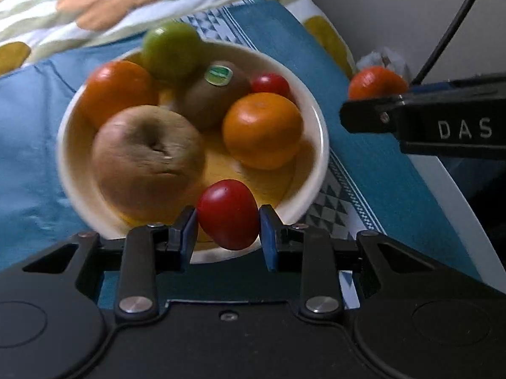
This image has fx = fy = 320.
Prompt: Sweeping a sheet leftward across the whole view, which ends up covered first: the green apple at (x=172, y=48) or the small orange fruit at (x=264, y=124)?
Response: the small orange fruit

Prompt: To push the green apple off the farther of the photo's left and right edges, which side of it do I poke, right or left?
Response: left

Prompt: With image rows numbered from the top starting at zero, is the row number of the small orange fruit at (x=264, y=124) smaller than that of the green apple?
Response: no

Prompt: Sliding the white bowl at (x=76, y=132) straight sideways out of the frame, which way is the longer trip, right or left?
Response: right

